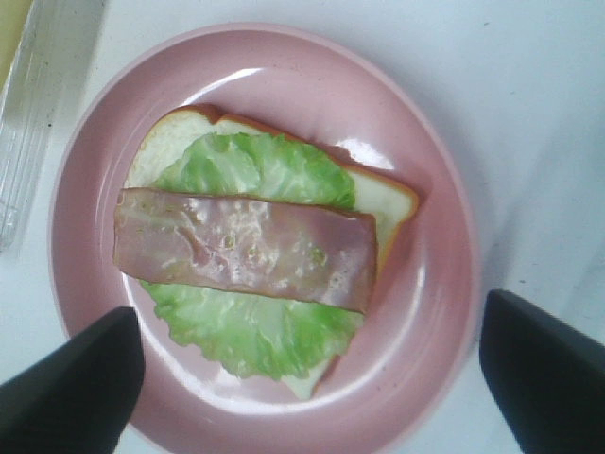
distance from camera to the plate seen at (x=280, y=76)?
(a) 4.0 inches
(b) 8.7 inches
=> (b)
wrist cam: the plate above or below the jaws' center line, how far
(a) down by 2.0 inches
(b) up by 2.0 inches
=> (b)
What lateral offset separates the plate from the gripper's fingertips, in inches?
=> left by 0.3 inches
